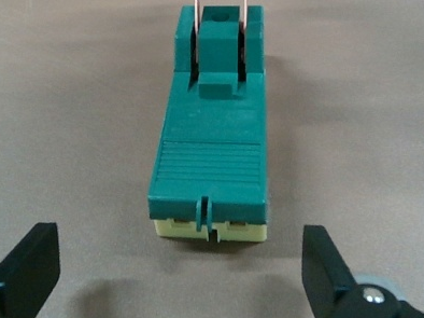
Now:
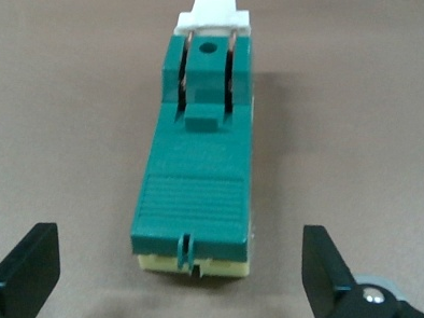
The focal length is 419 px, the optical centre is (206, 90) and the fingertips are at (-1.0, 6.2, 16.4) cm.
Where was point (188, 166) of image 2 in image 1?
[204, 132]
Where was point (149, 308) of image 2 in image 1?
[166, 274]
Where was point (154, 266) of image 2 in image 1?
[171, 232]
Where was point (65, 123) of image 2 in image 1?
[75, 98]
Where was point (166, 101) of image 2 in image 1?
[178, 70]
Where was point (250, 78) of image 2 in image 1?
[263, 46]
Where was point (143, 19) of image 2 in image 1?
out of view
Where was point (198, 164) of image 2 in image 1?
[214, 129]
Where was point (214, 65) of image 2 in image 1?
[227, 33]
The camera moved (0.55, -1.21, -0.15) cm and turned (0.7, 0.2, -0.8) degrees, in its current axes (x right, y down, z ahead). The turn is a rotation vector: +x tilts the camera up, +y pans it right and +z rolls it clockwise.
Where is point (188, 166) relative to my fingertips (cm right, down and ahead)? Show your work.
Match in image 1: (204, 132)
Lens distortion: small
Without the rotation = (204, 132) rotated by (-0.7, -0.2, 0.8) degrees = (202, 137)
Shift in y = 137 - 166 = -29 px
Pixels from centre = 137 - 90 = 47 px
Depth = (focal length * move down - pixels from centre * move ahead) / shift = (419 * (-1.21) - 47 * (-0.15)) / (-29) = (-506.99 - (-7.05)) / (-29) = -499.94 / (-29) = 17.2 cm
Right of the camera = (x - centre x) * depth / focal length = (188 - 206) * 17.2 / 419 = -0.7 cm
Down from the camera = (y - centre y) * depth / focal length = (166 - 90) * 17.2 / 419 = 3.1 cm
From the fingertips = (right, down, depth) - fingertips = (-0.7, 3.1, 17.2) - (-1.0, 6.2, 16.4) = (0.3, -3.1, 0.8) cm
If I closed now, would that point be between the fingertips? no
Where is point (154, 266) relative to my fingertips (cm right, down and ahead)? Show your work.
Match in image 1: (171, 232)
Lens distortion: small
Without the rotation = (171, 232) rotated by (-0.7, -0.2, 0.8) degrees = (167, 237)
Shift in y = 237 - 266 = -29 px
Pixels from centre = 237 - 90 = 147 px
Depth = (focal length * move down - pixels from centre * move ahead) / shift = (419 * (-1.21) - 147 * (-0.15)) / (-29) = (-506.99 - (-22.05)) / (-29) = -484.94 / (-29) = 16.7 cm
Right of the camera = (x - centre x) * depth / focal length = (154 - 206) * 16.7 / 419 = -2.1 cm
Down from the camera = (y - centre y) * depth / focal length = (266 - 90) * 16.7 / 419 = 7.0 cm
From the fingertips = (right, down, depth) - fingertips = (-2.1, 7.0, 16.7) - (-1.0, 6.2, 16.4) = (-1.1, 0.8, 0.3) cm
If I closed now, would that point be between the fingertips? yes
